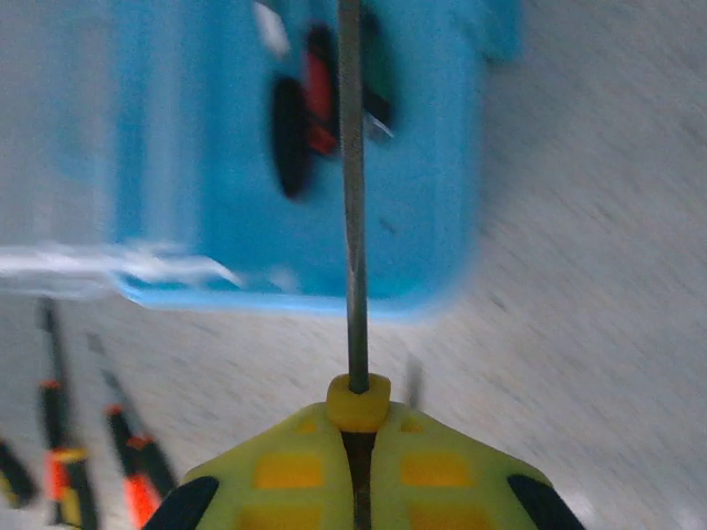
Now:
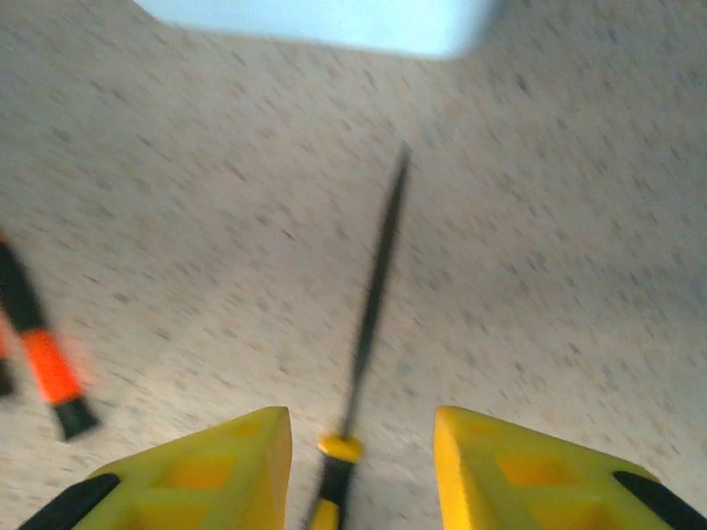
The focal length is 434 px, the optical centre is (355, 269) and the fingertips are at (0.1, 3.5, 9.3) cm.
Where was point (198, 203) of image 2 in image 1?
[273, 407]
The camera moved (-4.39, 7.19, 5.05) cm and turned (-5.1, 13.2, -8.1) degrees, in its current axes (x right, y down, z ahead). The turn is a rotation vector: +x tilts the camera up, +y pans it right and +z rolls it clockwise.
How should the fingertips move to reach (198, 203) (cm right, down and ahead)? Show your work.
Same point in image 1: (273, 407)
Lens distortion: small
Corrected for the turn = (273, 407) rotated by (5.1, -13.2, 8.1) degrees = (149, 354)
Disparity in y = 354 - 203 = 151 px
Pixels from centre = 354 - 269 = 85 px
Depth = (focal length * move down - pixels from centre * move ahead) / disparity = (434 * 7.19 - 85 * 5.05) / 151 = (3120.46 - 429.25) / 151 = 2691.21 / 151 = 17.8 cm
Right of the camera = (x - centre x) * depth / focal length = (198 - 355) * 17.8 / 434 = -6.4 cm
Down from the camera = (y - centre y) * depth / focal length = (203 - 269) * 17.8 / 434 = -2.7 cm
Offset = (right, down, depth) - fingertips = (-6.4, -2.7, 17.8) - (0.1, 3.5, 9.3) = (-6.5, -6.2, 8.5) cm
Would the fingertips close on that exact spot? no
